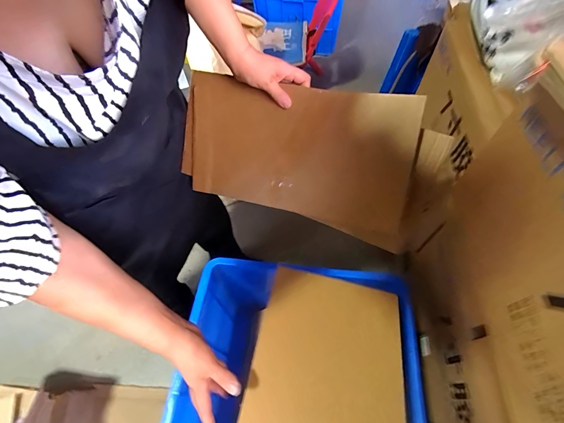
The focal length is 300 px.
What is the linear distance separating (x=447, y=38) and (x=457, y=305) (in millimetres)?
575

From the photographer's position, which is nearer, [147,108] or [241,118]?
[147,108]

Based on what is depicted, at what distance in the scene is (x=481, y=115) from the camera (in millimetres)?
528

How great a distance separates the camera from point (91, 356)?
3.316 ft

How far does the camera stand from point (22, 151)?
0.221 m

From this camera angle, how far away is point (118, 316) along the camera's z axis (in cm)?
35.6

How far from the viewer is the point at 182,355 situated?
15.63 inches

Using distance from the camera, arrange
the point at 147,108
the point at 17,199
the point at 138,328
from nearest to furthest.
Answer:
the point at 17,199, the point at 147,108, the point at 138,328

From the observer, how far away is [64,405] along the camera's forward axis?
0.817 metres

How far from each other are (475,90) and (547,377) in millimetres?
499

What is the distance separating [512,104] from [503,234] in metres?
0.257

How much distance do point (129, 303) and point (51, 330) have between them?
101.5cm

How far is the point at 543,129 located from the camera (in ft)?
0.855

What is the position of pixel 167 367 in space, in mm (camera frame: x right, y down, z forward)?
(-382, 520, 988)

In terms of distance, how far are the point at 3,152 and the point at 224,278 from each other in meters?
0.632

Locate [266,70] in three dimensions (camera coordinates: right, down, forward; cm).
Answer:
(-2.5, -22.2, 46.7)

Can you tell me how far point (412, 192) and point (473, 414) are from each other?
0.399m

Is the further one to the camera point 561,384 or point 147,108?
point 147,108

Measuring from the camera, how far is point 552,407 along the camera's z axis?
0.791 feet

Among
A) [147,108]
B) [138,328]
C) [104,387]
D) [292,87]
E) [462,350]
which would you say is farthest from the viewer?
[104,387]

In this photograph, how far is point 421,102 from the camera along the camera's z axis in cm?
41.0

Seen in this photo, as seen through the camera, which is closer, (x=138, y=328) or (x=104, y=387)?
(x=138, y=328)

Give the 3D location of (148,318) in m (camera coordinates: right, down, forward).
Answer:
(-0.172, 0.139, 0.384)
